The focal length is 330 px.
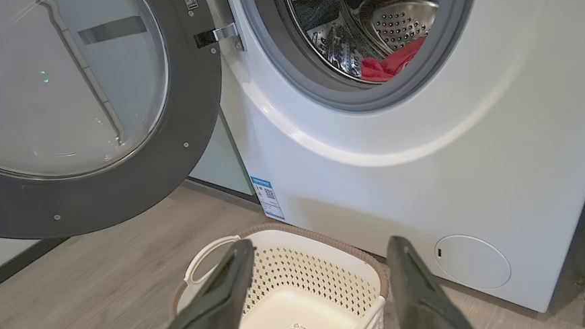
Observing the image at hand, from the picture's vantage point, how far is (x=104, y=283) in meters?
0.807

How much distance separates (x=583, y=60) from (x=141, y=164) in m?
0.544

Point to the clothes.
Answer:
[388, 66]

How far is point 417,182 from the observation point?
0.450 meters

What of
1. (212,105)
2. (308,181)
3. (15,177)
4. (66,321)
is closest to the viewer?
(15,177)

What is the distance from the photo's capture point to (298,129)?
575 mm

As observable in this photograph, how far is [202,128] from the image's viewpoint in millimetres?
559

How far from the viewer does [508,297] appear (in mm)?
449

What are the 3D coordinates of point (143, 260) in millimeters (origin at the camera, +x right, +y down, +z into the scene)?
(-381, 247, 845)

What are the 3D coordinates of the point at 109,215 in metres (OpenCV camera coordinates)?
(-0.277, 0.079, 0.508)

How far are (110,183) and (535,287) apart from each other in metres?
0.624

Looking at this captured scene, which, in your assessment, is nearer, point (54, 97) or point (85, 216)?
point (54, 97)

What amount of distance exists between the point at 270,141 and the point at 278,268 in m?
0.239

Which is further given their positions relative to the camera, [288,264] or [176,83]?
[288,264]

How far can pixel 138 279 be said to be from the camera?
0.782 m

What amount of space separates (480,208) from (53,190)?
22.39 inches

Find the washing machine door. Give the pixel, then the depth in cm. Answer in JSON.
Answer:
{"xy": [183, 121], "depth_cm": 53.1}

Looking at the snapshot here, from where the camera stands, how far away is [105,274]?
0.834 meters

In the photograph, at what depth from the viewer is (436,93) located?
385mm
